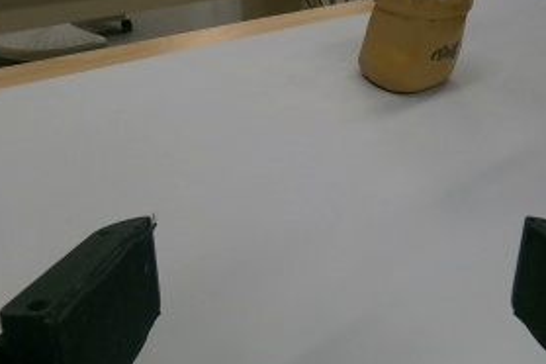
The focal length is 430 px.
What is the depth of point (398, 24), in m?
0.32
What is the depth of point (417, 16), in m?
0.31
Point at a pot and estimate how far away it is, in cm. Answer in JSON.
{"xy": [415, 36], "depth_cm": 31.9}
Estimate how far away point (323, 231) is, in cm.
23.2
